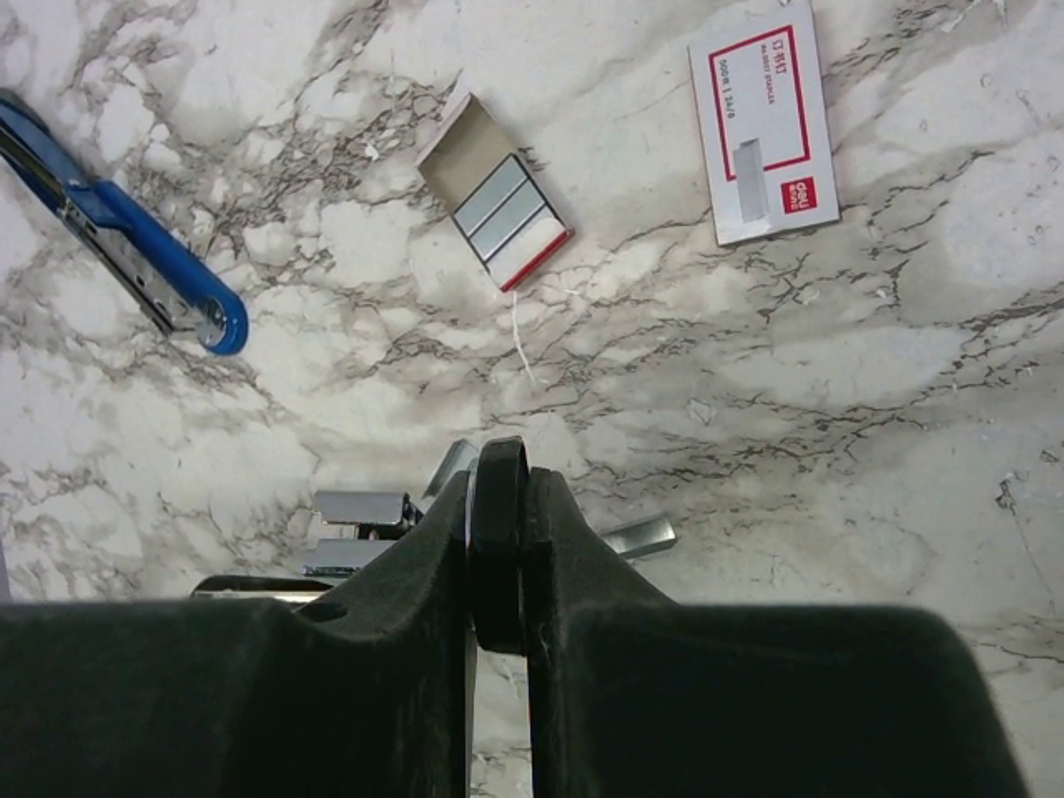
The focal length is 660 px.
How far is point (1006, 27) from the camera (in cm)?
18.7
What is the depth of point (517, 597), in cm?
10.5
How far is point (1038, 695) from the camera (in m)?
0.206
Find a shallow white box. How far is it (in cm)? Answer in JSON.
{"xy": [758, 92], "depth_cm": 21.1}
